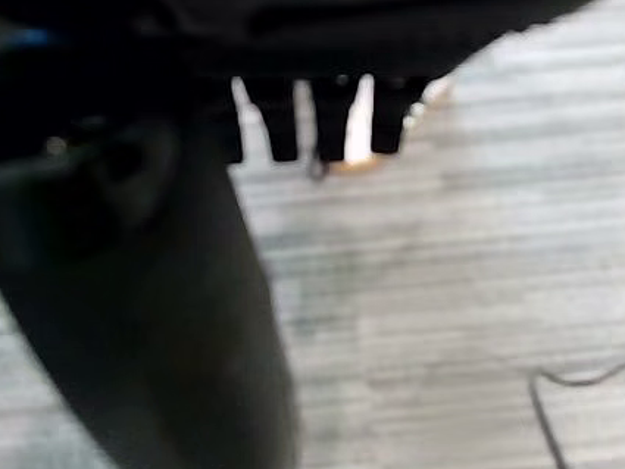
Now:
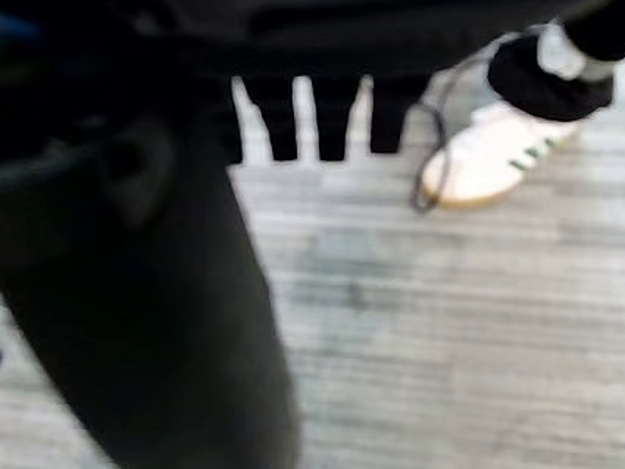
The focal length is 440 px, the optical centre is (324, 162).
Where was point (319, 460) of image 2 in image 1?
hidden
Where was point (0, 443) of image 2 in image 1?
out of view
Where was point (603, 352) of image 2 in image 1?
[485, 279]
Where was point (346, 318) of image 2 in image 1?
hidden
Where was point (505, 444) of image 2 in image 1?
[409, 375]
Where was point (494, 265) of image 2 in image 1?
[388, 219]
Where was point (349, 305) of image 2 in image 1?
hidden
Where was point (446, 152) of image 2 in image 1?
hidden
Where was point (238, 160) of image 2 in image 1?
on the gripper
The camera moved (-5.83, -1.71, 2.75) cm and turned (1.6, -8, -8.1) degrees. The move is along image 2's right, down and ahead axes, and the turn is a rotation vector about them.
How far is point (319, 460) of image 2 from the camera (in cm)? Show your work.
In image 1: hidden, so can't triangulate
Depth by eye ≈ 47.7 cm
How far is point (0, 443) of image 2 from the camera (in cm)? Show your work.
In image 1: out of view, so can't triangulate
Depth by eye ≈ 52.3 cm
